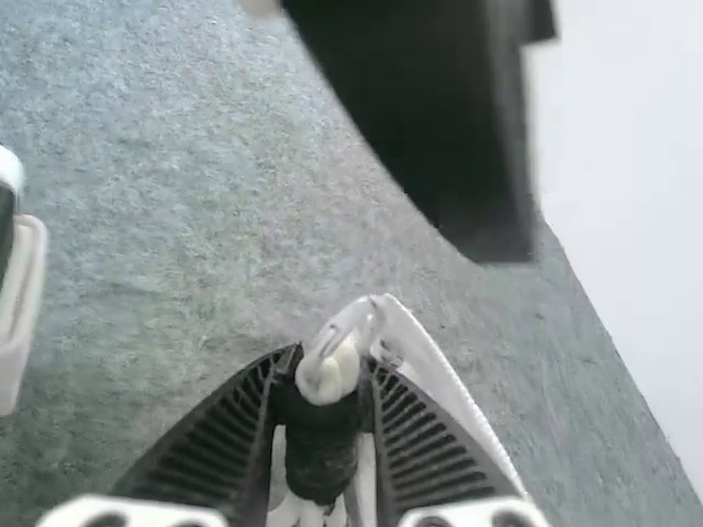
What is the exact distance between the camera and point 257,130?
16.15 inches

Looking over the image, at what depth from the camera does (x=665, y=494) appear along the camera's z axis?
43.5 centimetres

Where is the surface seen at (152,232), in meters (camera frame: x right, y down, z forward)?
(-0.131, -0.020, 0.310)

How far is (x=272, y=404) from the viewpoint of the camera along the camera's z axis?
10.8 centimetres

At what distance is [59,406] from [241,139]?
23.5 cm

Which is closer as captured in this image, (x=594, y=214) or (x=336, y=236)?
(x=336, y=236)

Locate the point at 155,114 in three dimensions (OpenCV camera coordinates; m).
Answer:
(-0.151, -0.109, 0.362)

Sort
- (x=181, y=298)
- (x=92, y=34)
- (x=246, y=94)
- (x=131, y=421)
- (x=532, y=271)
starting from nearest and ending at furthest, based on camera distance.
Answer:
(x=131, y=421) < (x=181, y=298) < (x=92, y=34) < (x=246, y=94) < (x=532, y=271)

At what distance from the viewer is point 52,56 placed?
1.129ft

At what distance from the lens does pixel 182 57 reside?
410 mm

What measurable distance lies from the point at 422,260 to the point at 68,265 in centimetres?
26.7

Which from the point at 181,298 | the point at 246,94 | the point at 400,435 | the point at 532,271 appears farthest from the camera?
the point at 532,271

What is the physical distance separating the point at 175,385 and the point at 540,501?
270 millimetres

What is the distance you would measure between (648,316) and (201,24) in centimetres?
51.1

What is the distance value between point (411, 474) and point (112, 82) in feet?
1.218

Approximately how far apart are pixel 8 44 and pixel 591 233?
0.550 meters

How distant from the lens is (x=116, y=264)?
0.286 meters

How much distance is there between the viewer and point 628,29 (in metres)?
0.519

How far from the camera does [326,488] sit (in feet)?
0.378

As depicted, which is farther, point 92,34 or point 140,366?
point 92,34

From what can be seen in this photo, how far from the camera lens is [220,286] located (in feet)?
1.026

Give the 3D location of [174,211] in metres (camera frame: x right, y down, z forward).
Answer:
(-0.124, -0.035, 0.326)

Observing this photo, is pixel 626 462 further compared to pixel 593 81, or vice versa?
pixel 593 81
